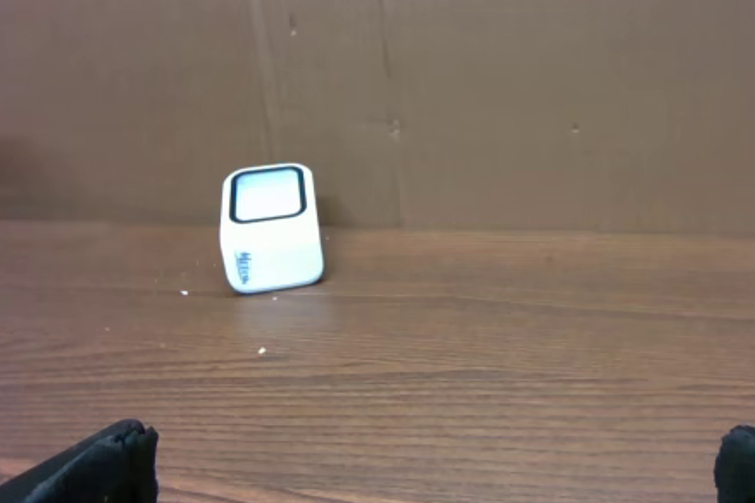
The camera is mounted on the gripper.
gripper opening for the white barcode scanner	89 millimetres
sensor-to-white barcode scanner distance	515 millimetres
